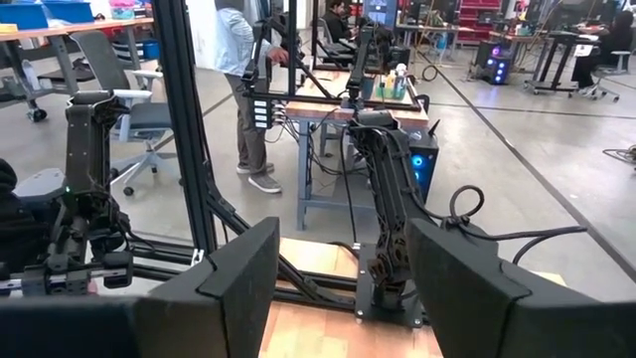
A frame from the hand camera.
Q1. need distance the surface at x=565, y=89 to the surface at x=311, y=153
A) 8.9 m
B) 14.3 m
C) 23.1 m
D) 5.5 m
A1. D

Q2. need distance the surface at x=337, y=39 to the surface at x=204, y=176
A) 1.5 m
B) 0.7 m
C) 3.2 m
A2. C

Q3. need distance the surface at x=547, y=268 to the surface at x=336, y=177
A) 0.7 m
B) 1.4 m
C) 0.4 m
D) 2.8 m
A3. B

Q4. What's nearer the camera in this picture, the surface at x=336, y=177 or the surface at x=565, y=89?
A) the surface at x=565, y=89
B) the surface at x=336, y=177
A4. B

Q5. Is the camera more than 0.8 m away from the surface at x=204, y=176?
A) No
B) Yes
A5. A

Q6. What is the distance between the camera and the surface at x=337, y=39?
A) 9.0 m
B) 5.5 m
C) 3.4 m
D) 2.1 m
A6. C

